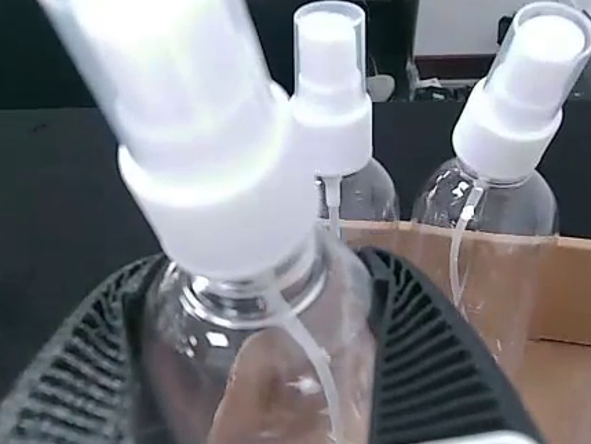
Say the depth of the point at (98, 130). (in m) 0.351 meters.
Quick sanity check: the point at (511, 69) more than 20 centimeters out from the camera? No.
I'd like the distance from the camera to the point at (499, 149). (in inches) 6.4 inches.
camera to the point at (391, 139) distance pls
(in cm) 34.9 centimeters.
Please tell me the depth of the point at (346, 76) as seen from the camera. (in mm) 163 millimeters.
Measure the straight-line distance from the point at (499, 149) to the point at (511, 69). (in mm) 23 millimeters.
